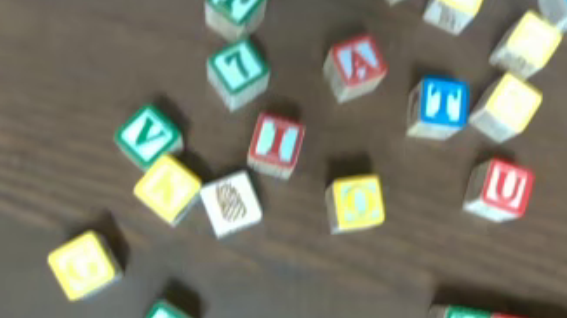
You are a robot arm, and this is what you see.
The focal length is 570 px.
The width of the yellow-faced cube at 353,195 is 35 mm.
The width of the yellow cube at 167,188 is 33 mm.
The real-world distance between the yellow cube at 167,188 and the yellow-faced cube at 353,195 is approximately 114 mm.
